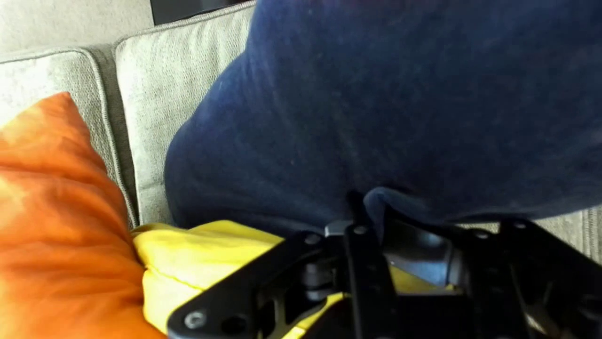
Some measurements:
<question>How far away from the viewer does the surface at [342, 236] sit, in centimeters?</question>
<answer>approximately 13.1 cm</answer>
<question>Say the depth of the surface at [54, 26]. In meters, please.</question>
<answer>approximately 1.000 m</answer>
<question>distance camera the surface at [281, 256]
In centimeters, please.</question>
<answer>approximately 11.0 cm</answer>
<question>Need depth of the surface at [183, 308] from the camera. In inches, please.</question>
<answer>approximately 3.5 in</answer>
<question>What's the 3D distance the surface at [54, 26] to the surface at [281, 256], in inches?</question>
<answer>approximately 48.3 in</answer>
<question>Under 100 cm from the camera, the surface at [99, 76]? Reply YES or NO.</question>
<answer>YES</answer>
